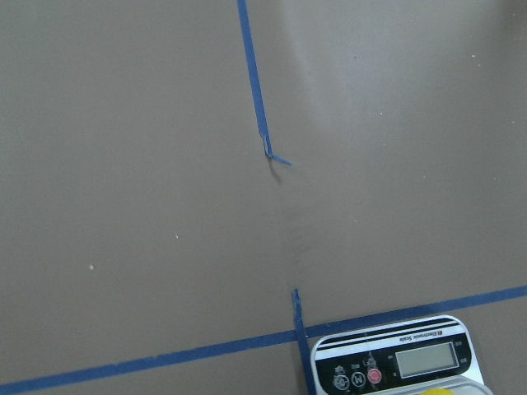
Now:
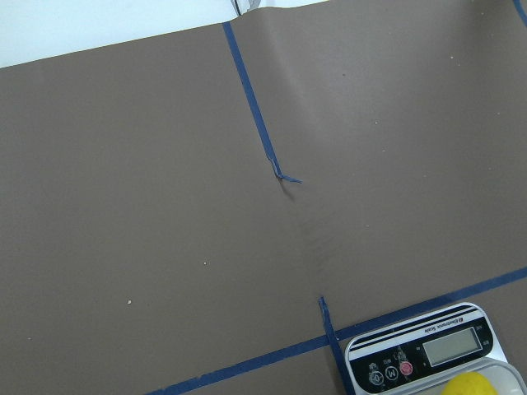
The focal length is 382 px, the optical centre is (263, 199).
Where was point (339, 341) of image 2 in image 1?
[308, 338]
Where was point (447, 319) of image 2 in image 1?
[425, 330]
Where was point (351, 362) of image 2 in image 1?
[316, 362]
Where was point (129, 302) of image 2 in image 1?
[91, 267]
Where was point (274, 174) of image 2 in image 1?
[264, 153]
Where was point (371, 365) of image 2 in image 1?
[338, 368]
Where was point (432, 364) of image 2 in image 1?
[403, 376]
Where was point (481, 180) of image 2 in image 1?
[484, 189]
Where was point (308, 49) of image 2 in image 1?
[320, 26]
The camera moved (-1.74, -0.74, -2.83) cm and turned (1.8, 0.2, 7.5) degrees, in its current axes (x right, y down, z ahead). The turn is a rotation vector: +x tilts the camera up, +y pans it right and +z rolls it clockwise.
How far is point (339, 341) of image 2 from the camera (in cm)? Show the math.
In image 1: (308, 338)
Lens distortion: small
With the camera's turn undone = (308, 338) rotated by (-1.8, -0.2, -7.5) degrees = (326, 345)
Shift in x = 326 − 339 = -13 px
Pixels from centre = 326 − 263 = 63 px
Depth = (focal length × move right − pixels from centre × move ahead) ÷ shift = (382 × (-1.74) − 63 × (-2.83)) ÷ (-13) = (-664.68 − (-178.29)) ÷ (-13) = -486.39 ÷ (-13) = 37.4 cm
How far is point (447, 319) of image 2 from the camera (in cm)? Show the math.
In image 1: (425, 330)
Lens distortion: small
With the camera's turn undone = (425, 330) rotated by (-1.8, -0.2, -7.5) degrees = (442, 321)
Shift in x = 442 − 447 = -5 px, too small to triangulate
Estimated depth ≈ 36.9 cm
